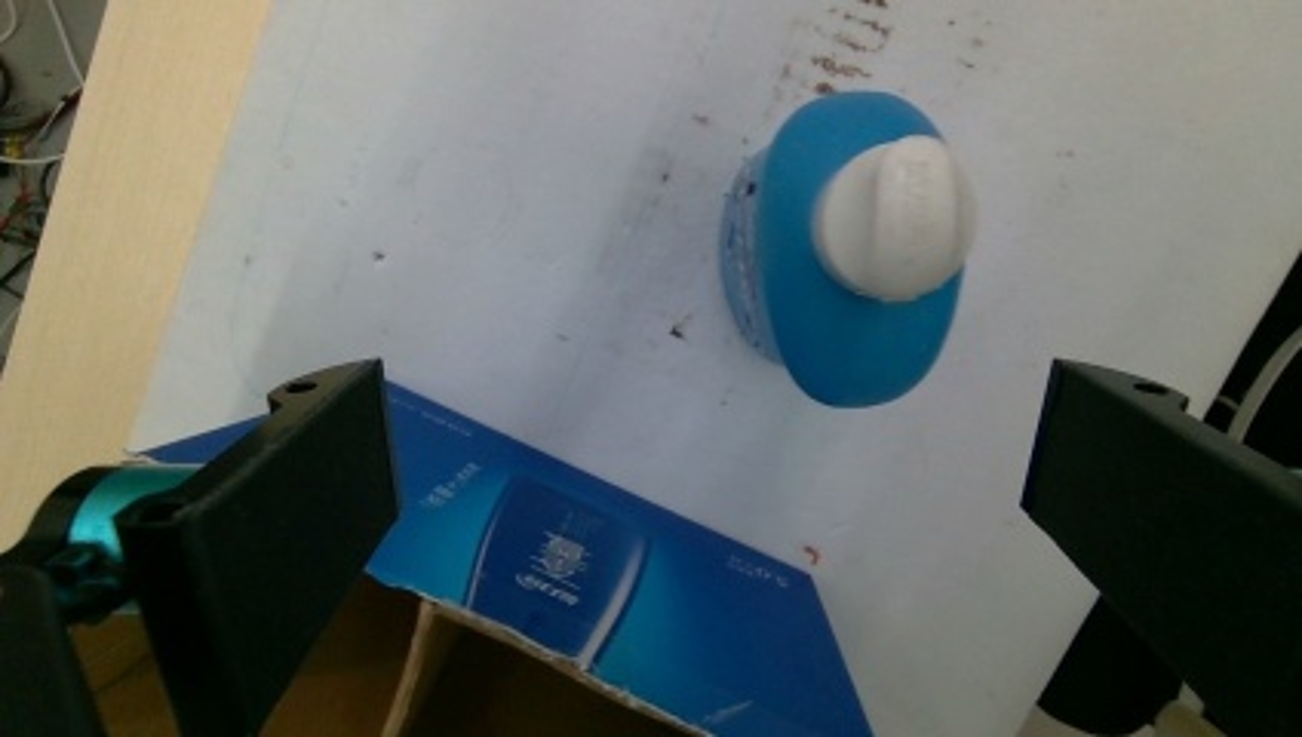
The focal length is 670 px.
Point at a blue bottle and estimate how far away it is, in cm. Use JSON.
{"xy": [849, 213], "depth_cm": 13.7}
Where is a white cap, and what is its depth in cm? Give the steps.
Position in the image: (898, 207)
Edge pixels: (860, 154), (928, 291)
Span in the image = √((928 - 860)² + (291 - 154)²) = 153 px
Actual span ≈ 3.2 cm
Distance from the camera = focal length × actual span / span in the image = 670 × 3.2 / 153 = 14.0 cm
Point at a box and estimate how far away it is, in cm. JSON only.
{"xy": [649, 631], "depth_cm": 22.0}
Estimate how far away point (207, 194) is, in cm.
35.3
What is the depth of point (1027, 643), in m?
0.347
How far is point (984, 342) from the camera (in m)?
0.327
